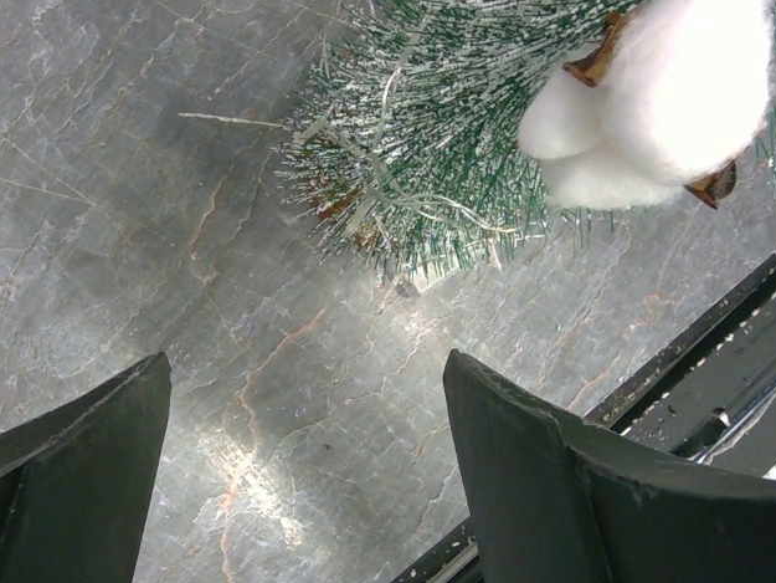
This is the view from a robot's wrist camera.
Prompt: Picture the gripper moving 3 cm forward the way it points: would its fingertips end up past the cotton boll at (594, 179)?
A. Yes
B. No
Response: A. Yes

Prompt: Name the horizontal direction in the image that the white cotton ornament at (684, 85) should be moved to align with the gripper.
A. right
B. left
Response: B. left

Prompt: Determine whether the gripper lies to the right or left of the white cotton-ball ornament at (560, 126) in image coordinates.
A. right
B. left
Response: B. left

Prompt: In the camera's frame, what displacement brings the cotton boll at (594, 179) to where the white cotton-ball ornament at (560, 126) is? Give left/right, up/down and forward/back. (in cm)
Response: left 1.0 cm; up 1.0 cm; back 0.6 cm

